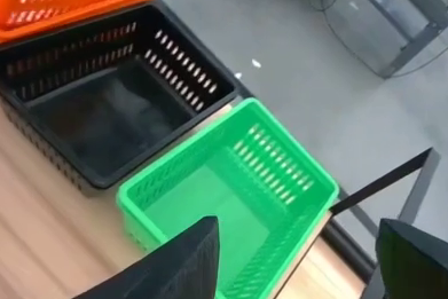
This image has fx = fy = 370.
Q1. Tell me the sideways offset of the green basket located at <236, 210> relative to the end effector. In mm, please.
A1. Left 40 mm

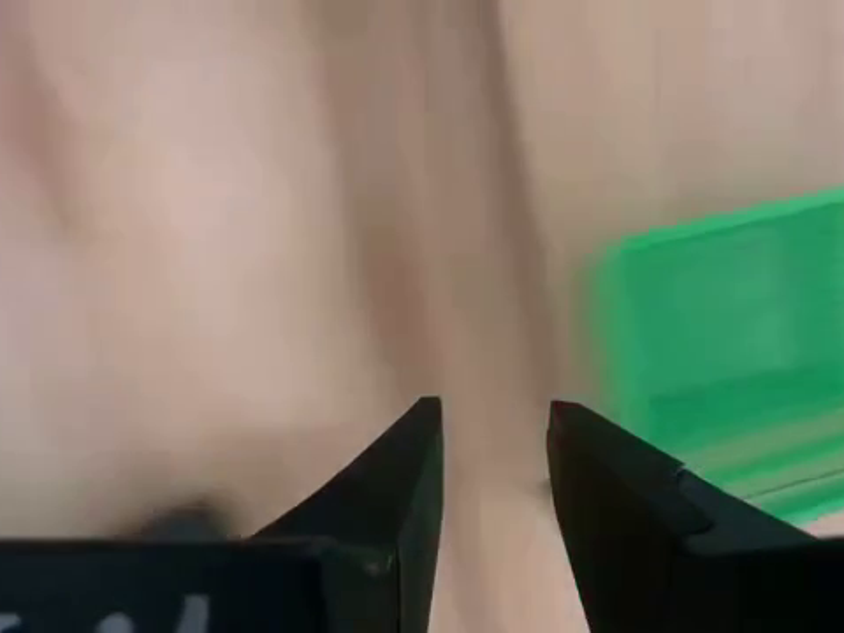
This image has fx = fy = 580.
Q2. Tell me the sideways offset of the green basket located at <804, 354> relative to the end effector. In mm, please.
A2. Right 156 mm

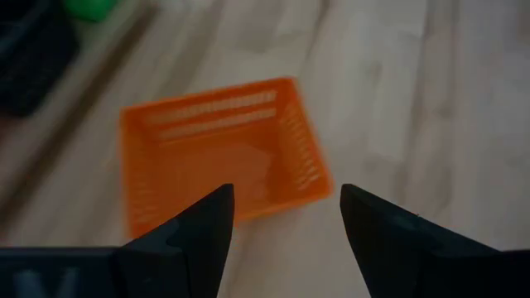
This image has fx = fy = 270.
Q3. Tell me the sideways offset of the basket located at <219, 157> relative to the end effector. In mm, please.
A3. Left 57 mm

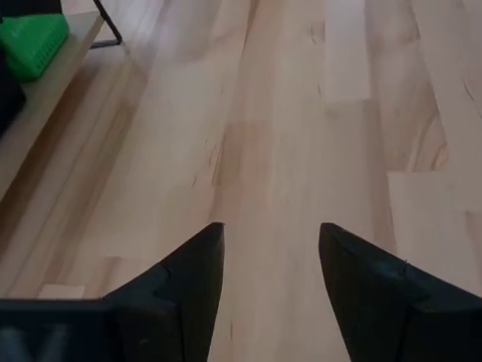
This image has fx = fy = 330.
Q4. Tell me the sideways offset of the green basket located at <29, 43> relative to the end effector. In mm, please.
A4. Left 235 mm

